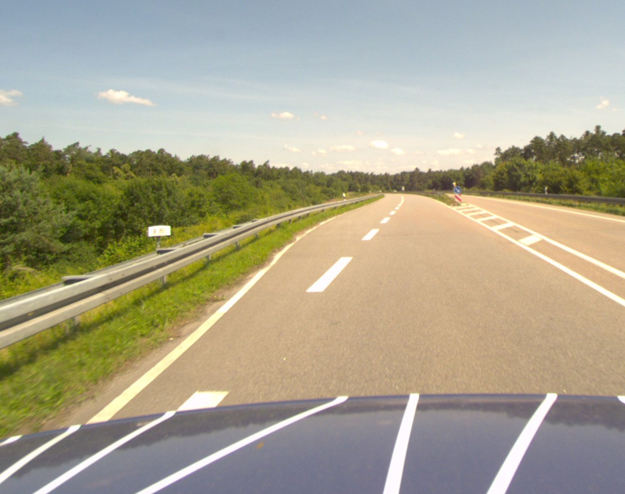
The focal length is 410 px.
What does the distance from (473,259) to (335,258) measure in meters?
3.31

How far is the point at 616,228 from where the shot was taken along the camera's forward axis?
1203 cm

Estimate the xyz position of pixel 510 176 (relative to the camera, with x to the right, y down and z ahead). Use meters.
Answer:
(27.38, -9.41, 50.92)

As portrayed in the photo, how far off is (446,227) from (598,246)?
6.78 m

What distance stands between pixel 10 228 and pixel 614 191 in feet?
119

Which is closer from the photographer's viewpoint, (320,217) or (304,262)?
(304,262)

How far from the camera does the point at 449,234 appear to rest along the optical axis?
13.4 meters

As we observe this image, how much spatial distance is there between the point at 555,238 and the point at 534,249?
6.20 feet

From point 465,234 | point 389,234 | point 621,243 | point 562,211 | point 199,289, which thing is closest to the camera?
point 199,289

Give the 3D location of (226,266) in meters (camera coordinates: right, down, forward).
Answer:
(-1.70, 0.37, 9.64)

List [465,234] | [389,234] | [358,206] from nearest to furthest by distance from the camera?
[465,234]
[389,234]
[358,206]

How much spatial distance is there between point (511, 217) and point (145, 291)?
17.7 m

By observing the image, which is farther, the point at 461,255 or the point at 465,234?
the point at 465,234

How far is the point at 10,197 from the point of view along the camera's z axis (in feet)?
94.8

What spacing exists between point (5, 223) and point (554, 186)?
43094 millimetres

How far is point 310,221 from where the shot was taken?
1915cm

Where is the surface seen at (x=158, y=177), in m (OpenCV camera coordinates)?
(-14.18, -7.02, 44.07)

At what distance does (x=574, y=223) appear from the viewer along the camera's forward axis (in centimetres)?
1436

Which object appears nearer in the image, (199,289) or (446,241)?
(199,289)

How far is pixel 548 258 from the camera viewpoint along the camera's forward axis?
26.8 ft

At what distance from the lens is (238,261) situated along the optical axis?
9.68m

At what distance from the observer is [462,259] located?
353 inches

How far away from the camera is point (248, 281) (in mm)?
8295
